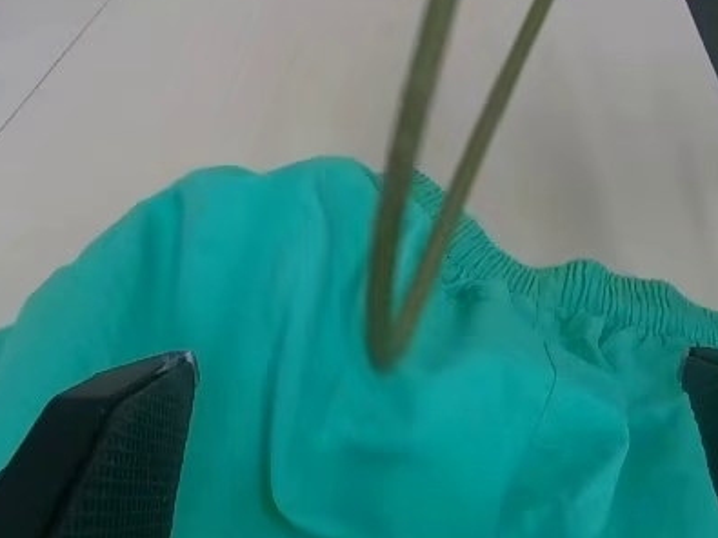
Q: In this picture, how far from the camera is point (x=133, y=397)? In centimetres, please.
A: 8.3 centimetres
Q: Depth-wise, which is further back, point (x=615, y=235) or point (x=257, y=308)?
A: point (x=615, y=235)
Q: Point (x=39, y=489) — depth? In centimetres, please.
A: 6.6 centimetres
